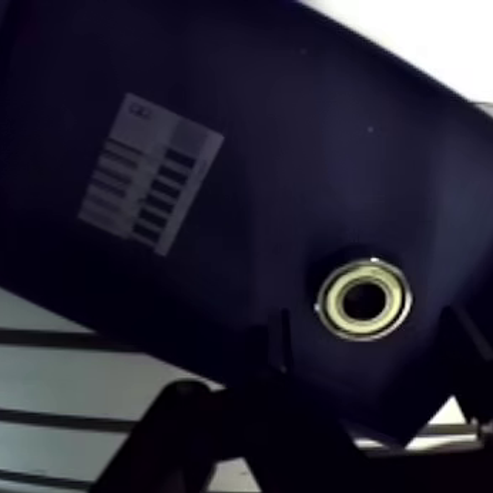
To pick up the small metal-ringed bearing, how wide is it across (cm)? I'd put it at 3.4 cm.
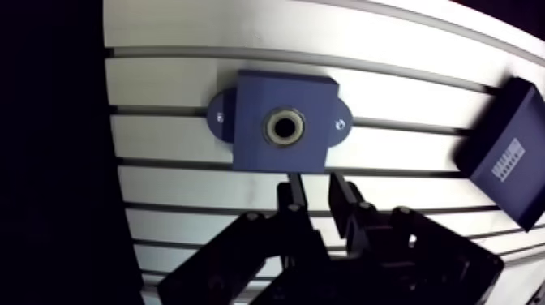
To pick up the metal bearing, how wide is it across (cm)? I'd put it at 3.0 cm.
